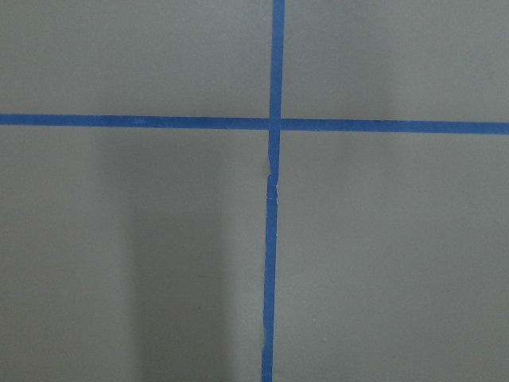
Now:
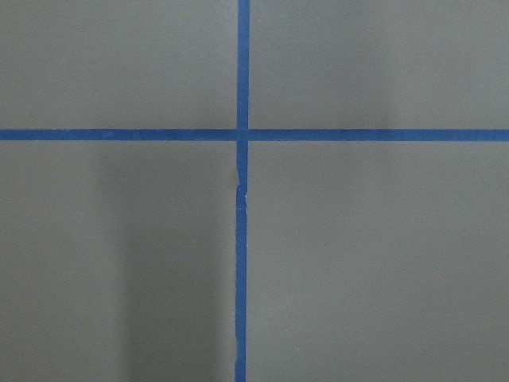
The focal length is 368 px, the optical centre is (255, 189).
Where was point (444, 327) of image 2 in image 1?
[472, 319]
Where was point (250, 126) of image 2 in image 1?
[282, 116]
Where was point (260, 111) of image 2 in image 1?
[293, 101]
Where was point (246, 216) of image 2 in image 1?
[276, 205]
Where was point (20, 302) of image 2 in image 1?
[49, 287]
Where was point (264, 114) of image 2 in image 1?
[297, 103]
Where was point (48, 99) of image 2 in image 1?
[79, 84]
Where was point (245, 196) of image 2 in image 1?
[276, 185]
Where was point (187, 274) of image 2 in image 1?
[216, 263]
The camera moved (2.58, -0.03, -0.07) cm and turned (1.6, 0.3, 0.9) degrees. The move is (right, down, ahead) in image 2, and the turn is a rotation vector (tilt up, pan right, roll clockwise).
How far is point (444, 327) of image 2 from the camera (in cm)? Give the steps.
Match in image 1: (472, 319)
Lens distortion: small
Without the rotation = (472, 319) rotated by (-1.6, -0.3, -0.9) degrees = (474, 327)
Shift in x = 474 - 444 = 30 px
Pixels from centre = 474 - 255 = 219 px
Depth = (focal length · move right - pixels from centre · move ahead) / shift = (368 · 2.58 - 219 · (-0.07)) / 30 = (949.44 - (-15.33)) / 30 = 964.77 / 30 = 32.2 cm
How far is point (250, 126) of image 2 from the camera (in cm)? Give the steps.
Match in image 1: (282, 116)
Lens distortion: small
Without the rotation = (282, 116) rotated by (-1.6, -0.3, -0.9) degrees = (279, 126)
Shift in x = 279 - 250 = 29 px
Pixels from centre = 279 - 255 = 24 px
Depth = (focal length · move right - pixels from centre · move ahead) / shift = (368 · 2.58 - 24 · (-0.07)) / 29 = (949.44 - (-1.68)) / 29 = 951.12 / 29 = 32.8 cm
